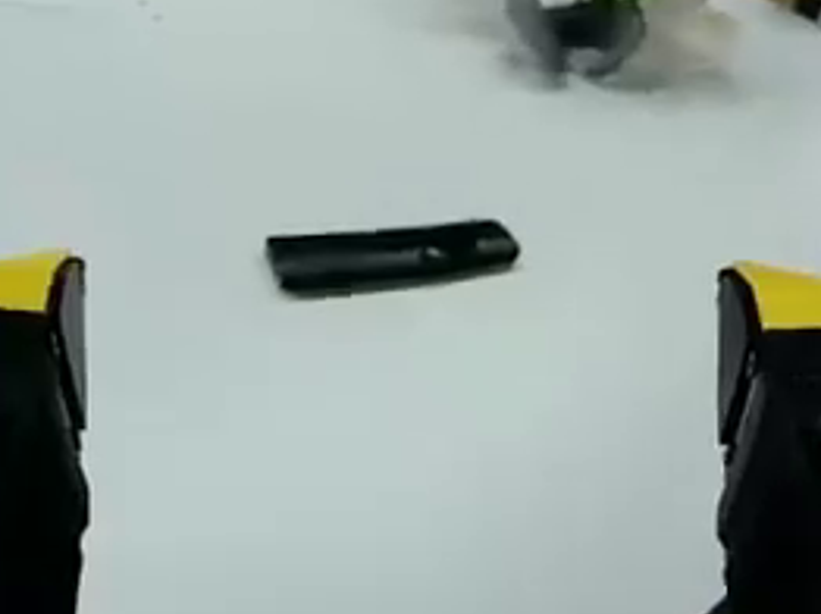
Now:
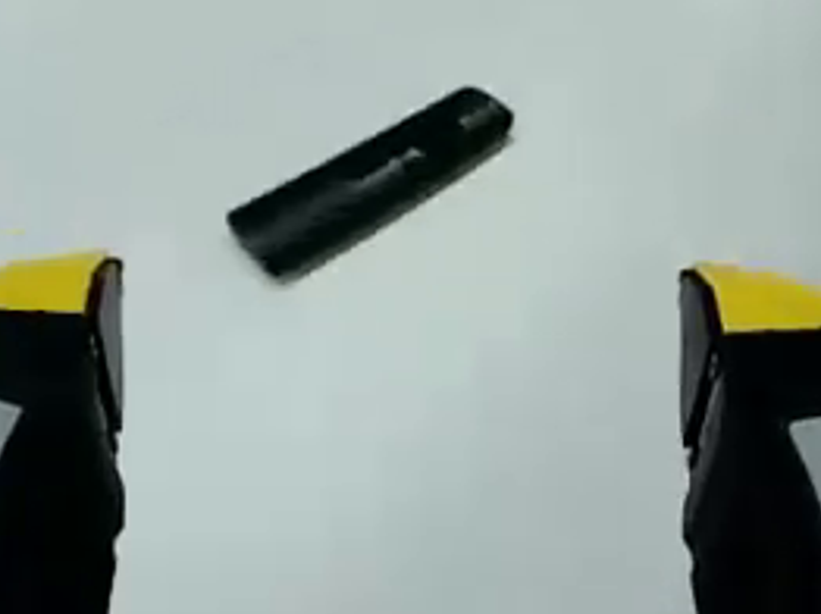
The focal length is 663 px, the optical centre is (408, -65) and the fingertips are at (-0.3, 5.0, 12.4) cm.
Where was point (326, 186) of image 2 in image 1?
[355, 247]
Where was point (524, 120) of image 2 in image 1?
[528, 258]
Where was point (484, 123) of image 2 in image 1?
[494, 251]
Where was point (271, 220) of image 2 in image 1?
[303, 255]
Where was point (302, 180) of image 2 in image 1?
[339, 236]
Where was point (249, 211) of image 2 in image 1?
[288, 242]
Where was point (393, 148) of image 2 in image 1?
[417, 241]
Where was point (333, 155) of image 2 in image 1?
[369, 230]
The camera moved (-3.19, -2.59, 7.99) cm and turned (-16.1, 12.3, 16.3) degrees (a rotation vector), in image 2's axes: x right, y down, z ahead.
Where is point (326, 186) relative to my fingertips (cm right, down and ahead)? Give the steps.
In image 1: (355, 247)
Lens distortion: too large to triangulate
Depth: about 27.5 cm
Right of the camera: about -3.6 cm
Down from the camera: about 11.0 cm
From the fingertips = (right, down, depth) - fingertips = (-3.6, 11.0, 27.5) - (-0.3, 5.0, 12.4) = (-3.3, 6.0, 15.1) cm
If I closed now, would that point be between the fingertips? no
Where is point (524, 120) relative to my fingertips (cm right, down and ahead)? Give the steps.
In image 1: (528, 258)
Lens distortion: too large to triangulate
Depth: about 34.2 cm
Right of the camera: about 6.2 cm
Down from the camera: about 9.9 cm
From the fingertips = (right, down, depth) - fingertips = (6.2, 9.9, 34.2) - (-0.3, 5.0, 12.4) = (6.5, 4.9, 21.8) cm
If I closed now, would that point be between the fingertips? no
